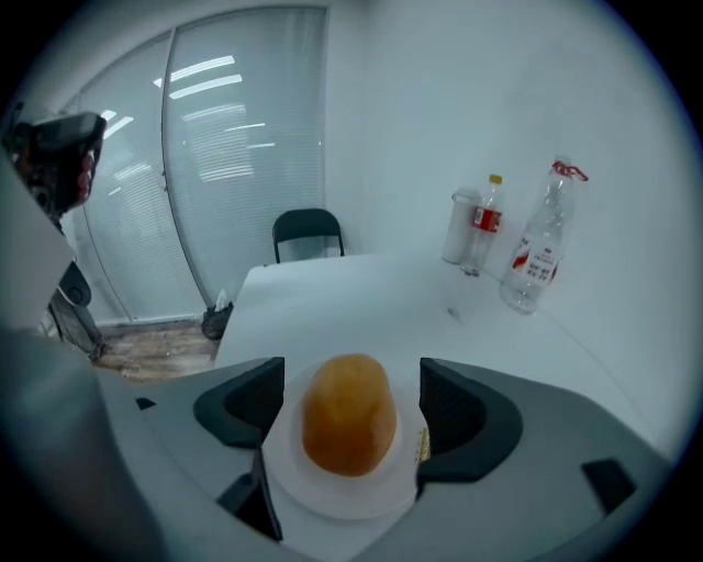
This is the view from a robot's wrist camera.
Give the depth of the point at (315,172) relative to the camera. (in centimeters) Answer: 105 cm
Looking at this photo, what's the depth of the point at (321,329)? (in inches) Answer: 10 in
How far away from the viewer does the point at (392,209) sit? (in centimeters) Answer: 82 cm
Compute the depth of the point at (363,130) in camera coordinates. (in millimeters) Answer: 937 mm
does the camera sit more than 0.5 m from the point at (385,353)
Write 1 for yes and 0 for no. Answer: 0
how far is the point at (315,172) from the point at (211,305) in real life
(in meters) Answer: 1.48 m
